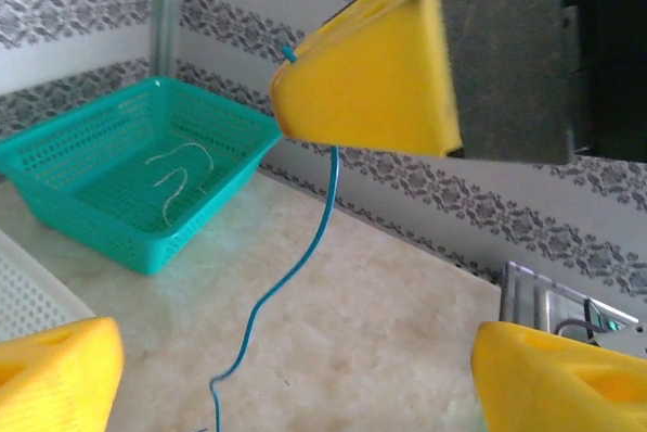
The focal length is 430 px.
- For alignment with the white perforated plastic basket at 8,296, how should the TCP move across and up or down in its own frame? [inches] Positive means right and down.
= (-10.7, 7.7)
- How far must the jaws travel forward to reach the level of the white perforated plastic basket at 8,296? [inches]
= 9.5
